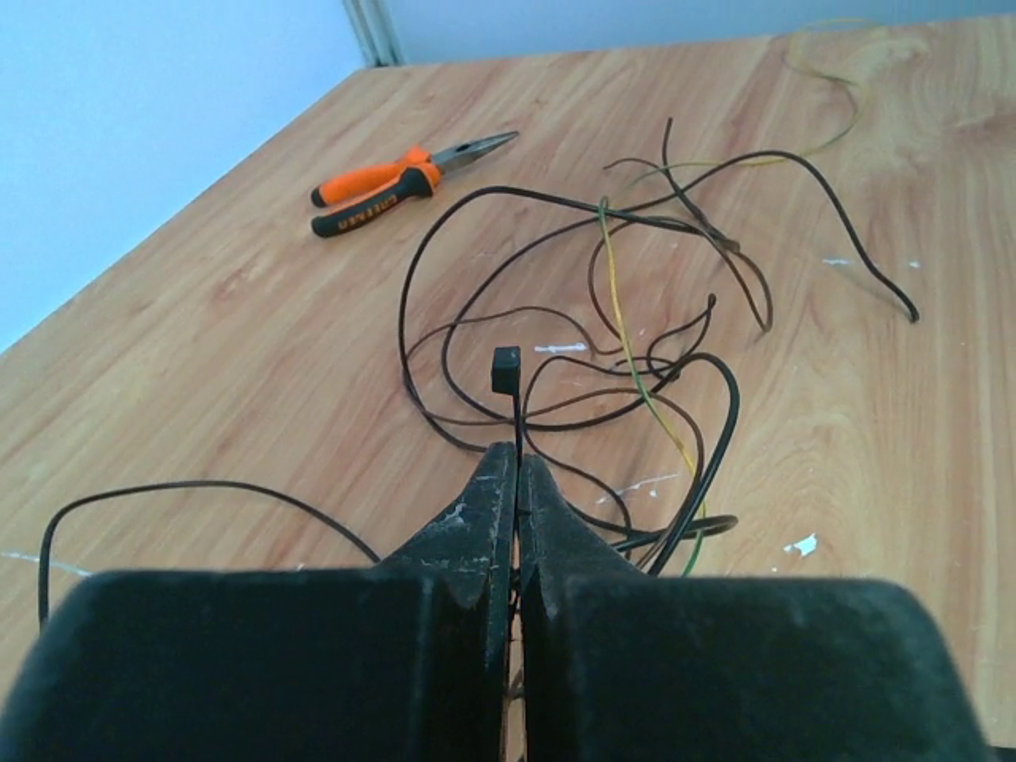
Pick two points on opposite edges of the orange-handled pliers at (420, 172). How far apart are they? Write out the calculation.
Physical span ≈ 14.3 cm
Endpoints: (340, 205), (518, 134)
Apparent span = √((518 − 340)² + (205 − 134)²) = 192 px
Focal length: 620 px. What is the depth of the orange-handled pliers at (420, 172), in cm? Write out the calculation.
Distance = focal length × physical span ÷ apparent span = 620 × 14.3 ÷ 192 = 46.2 cm
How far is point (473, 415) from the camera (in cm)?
29.1
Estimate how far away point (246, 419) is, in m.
0.328
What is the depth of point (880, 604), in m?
0.034
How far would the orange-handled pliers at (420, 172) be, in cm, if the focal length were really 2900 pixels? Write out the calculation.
Distance = focal length × physical span ÷ apparent span = 2900 × 14.3 ÷ 192 = 216.0 cm
